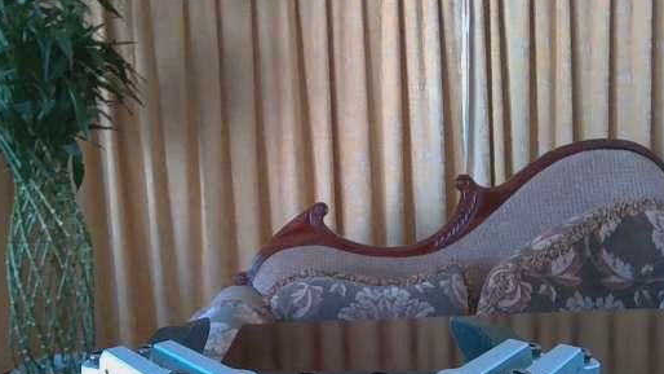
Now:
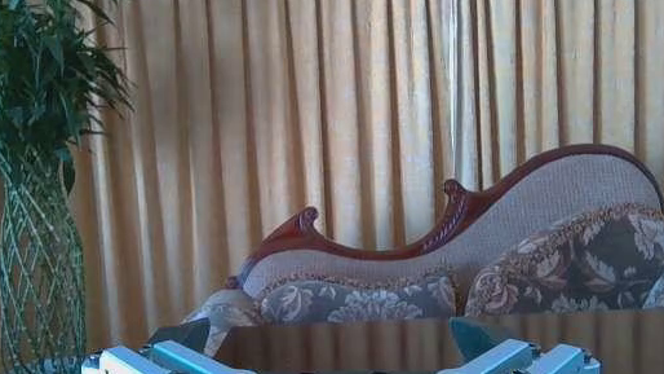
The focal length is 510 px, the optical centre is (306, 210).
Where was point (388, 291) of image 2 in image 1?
[399, 288]
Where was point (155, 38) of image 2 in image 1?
[164, 32]
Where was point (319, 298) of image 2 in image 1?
[330, 295]
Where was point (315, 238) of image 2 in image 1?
[325, 234]
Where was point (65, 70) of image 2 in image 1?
[74, 65]
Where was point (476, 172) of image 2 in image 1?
[488, 168]
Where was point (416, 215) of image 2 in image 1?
[427, 211]
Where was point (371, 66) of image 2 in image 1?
[382, 60]
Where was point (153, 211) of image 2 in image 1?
[162, 207]
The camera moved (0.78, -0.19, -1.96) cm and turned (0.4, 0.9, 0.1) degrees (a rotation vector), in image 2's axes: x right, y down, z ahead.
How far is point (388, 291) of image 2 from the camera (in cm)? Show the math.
Match in image 1: (399, 288)
Lens distortion: small
Without the rotation = (399, 288) rotated by (-0.4, -0.9, -0.1) degrees = (391, 291)
Parallax in x = 391 - 388 = 3 px, too small to triangulate
Estimated depth ~ 176.6 cm
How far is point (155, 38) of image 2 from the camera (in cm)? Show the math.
Match in image 1: (164, 32)
Lens distortion: small
Without the rotation = (164, 32) rotated by (-0.4, -0.9, -0.1) degrees = (155, 35)
Parallax in y = 35 - 38 = -3 px, too small to triangulate
Estimated depth ~ 246.3 cm
